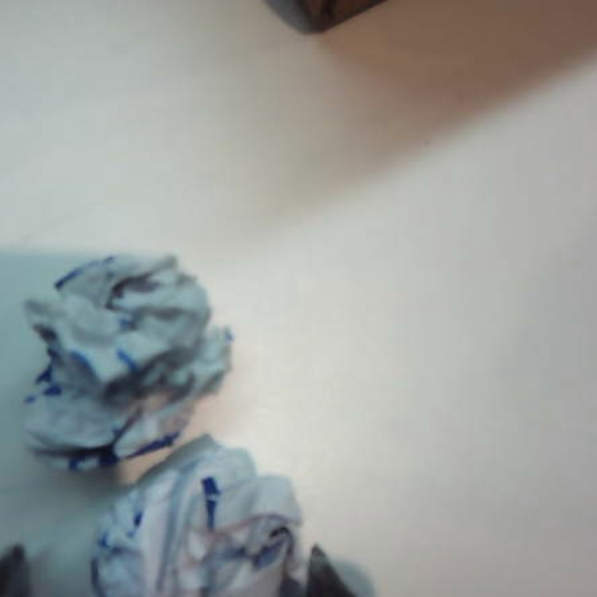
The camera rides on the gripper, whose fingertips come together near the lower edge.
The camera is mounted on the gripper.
Q1. What is the depth value of the ball at [200, 562]? Roughly is fine.
A1. 9 cm

